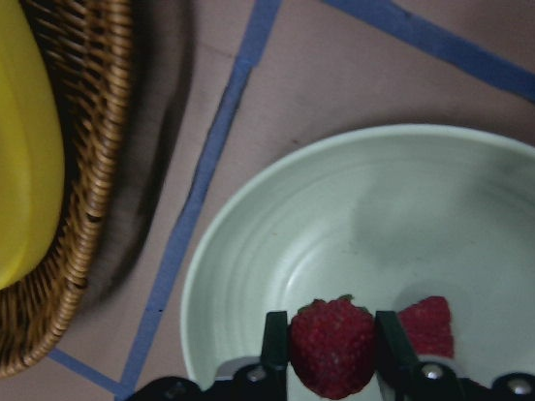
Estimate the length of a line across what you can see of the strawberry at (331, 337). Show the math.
Physical span ≈ 3.1 cm
Opposite edges: (331, 300), (331, 398)
Span in the image = 398 − 300 = 98 px
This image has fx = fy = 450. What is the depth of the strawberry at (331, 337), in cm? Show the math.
Depth = focal length × physical span ÷ span in the image = 450 × 3.1 ÷ 98 = 14.2 cm
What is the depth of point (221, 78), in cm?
18.7
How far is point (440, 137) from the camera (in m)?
0.16
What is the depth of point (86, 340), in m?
0.26
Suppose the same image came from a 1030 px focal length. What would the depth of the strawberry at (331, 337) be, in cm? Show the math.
Depth = focal length × physical span ÷ span in the image = 1030 × 3.1 ÷ 98 = 32.6 cm
